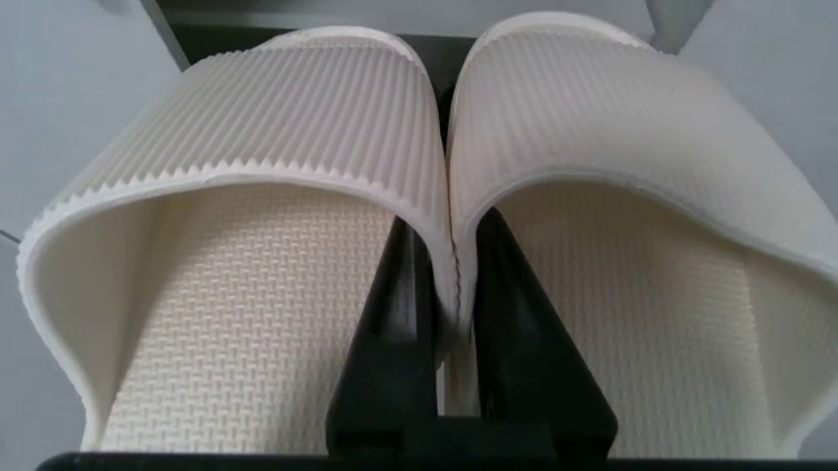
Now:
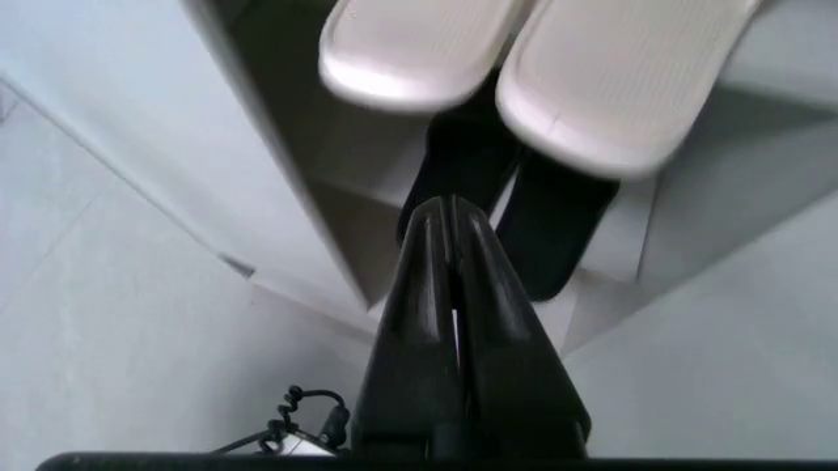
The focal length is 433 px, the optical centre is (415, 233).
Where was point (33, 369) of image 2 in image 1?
out of view
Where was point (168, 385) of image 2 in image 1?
out of view
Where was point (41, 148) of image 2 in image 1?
out of view
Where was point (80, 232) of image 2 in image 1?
out of view
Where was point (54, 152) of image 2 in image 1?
out of view
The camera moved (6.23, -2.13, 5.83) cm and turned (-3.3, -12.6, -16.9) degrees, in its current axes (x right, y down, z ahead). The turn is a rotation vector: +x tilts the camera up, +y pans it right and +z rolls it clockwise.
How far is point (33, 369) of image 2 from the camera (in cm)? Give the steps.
In image 1: out of view, so can't triangulate
Estimated depth ≈ 80.3 cm
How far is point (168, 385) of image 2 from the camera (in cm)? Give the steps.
In image 1: out of view, so can't triangulate
Estimated depth ≈ 77.0 cm
